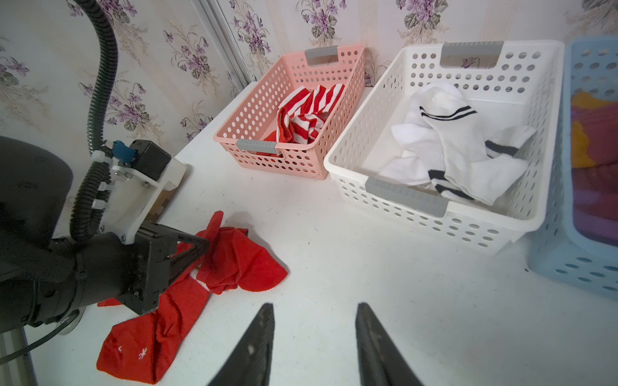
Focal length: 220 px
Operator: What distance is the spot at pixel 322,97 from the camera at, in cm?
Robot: around 45.7 centimetres
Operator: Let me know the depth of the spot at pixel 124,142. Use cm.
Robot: around 52.5 centimetres
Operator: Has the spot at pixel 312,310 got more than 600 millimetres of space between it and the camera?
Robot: nope
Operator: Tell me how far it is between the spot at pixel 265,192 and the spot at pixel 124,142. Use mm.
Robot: around 409 millimetres
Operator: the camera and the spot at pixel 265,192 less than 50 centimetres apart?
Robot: yep
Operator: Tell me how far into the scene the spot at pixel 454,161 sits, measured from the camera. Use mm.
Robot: around 247 millimetres
